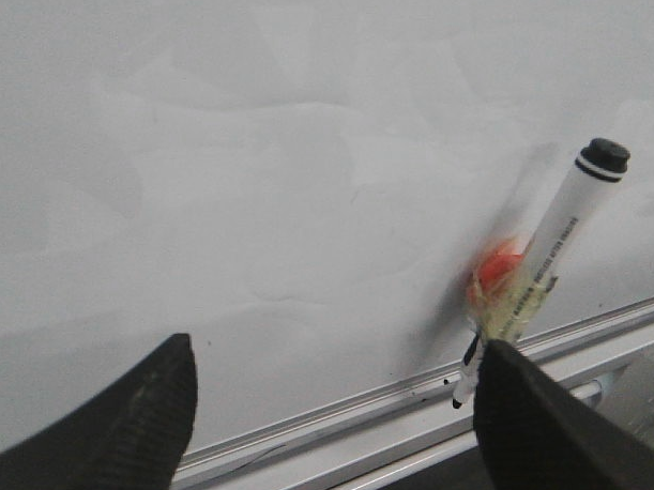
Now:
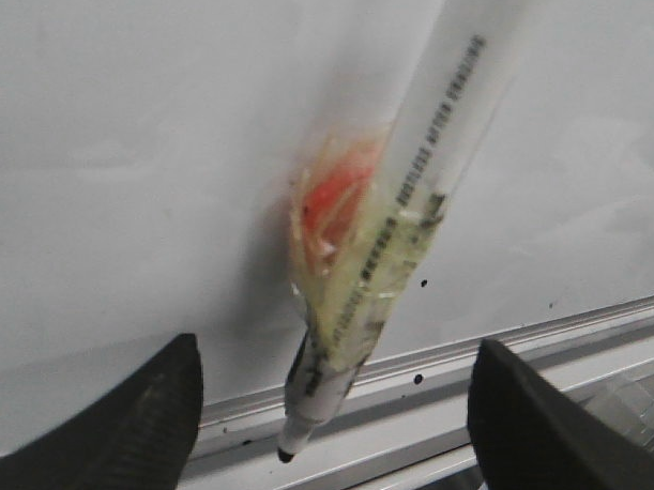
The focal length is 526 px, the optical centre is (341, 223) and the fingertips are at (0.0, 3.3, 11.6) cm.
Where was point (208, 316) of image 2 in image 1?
[418, 330]
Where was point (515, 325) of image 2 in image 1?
[577, 320]
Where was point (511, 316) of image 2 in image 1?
[575, 314]
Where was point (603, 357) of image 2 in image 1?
[639, 333]
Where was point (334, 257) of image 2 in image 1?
[498, 304]
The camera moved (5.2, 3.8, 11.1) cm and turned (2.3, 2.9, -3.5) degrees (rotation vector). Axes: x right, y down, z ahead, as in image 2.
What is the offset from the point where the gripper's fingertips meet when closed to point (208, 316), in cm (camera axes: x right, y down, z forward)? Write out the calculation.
Same point in image 1: (418, 330)
Lens distortion: small
Corrected for the turn = (418, 330) rotated by (-2.3, -2.9, 3.5) degrees = (384, 355)
Shift in x = 384 − 208 = 176 px
Pixels from centre = 384 − 341 = 43 px
Depth = (focal length × move right − pixels from centre × move ahead) ÷ shift = (526 × 5.2 − 43 × 11.1) ÷ 176 = (2735.2 − 477.3) ÷ 176 = 2257.9 ÷ 176 = 12.8 cm
Right of the camera = (x − centre x) × depth ÷ focal length = (208 − 341) × 12.8 ÷ 526 = -3.2 cm
Down from the camera = (y − centre y) × depth ÷ focal length = (316 − 223) × 12.8 ÷ 526 = 2.3 cm
Offset = (right, down, depth) − fingertips = (-3.2, 2.3, 12.8) − (0.0, 3.3, 11.6) = (-3.2, -1.0, 1.2) cm
Is that point where the fingertips would close? no
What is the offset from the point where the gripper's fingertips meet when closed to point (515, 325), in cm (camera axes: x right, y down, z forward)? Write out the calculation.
Same point in image 1: (577, 320)
Lens distortion: small
Corrected for the turn = (577, 320) rotated by (-2.3, -2.9, 3.5) degrees = (541, 353)
Shift in y = 353 − 325 = 28 px
Pixels from centre = 353 − 223 = 130 px
Depth = (focal length × move down − pixels from centre × move ahead) ÷ shift = (526 × 3.8 − 130 × 11.1) ÷ 28 = (1998.8 − 1443) ÷ 28 = 555.8 ÷ 28 = 19.8 cm
Right of the camera = (x − centre x) × depth ÷ focal length = (515 − 341) × 19.8 ÷ 526 = 6.5 cm
Down from the camera = (y − centre y) × depth ÷ focal length = (325 − 223) × 19.8 ÷ 526 = 3.8 cm
Offset = (right, down, depth) − fingertips = (6.5, 3.8, 19.8) − (0.0, 3.3, 11.6) = (6.5, 0.5, 8.2) cm
Is that point where the fingertips would close? no
